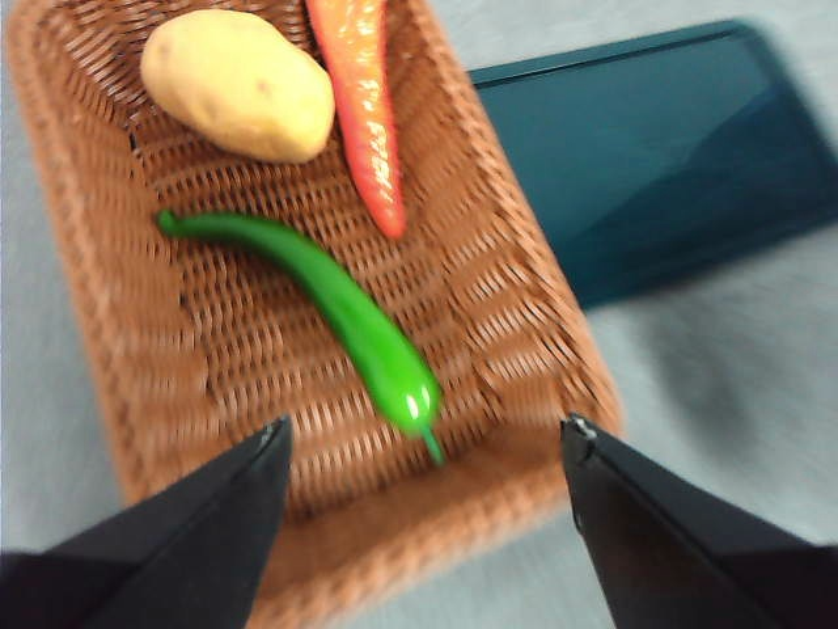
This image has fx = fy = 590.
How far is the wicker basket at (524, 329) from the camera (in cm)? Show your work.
Physical size ≈ 20.2 cm
Edge pixels: (86, 354), (501, 153)
Size in pixels = √((501 - 86)² + (354 - 153)²) = 461 px
Depth = focal length × physical size / size in pixels = 590 × 20.2 / 461 = 25.9 cm
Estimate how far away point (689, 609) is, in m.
0.082
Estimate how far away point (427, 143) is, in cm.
31.3
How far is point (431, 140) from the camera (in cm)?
31.2
